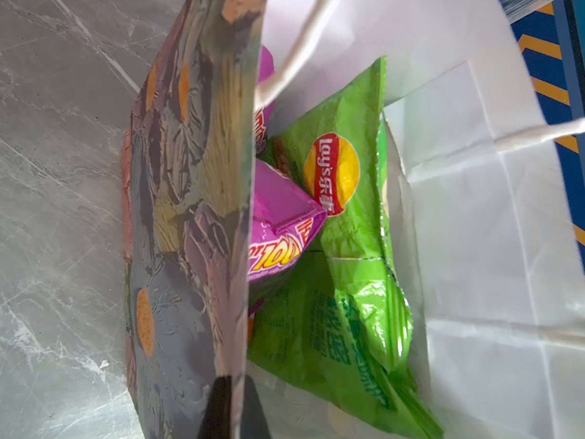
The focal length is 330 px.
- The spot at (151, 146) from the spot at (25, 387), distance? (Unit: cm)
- roughly 23.8 centimetres
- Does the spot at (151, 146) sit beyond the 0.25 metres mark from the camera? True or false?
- false
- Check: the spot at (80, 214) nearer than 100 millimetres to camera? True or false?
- false
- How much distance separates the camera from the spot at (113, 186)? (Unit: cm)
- roughly 28.4 centimetres
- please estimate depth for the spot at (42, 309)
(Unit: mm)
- roughly 246 millimetres
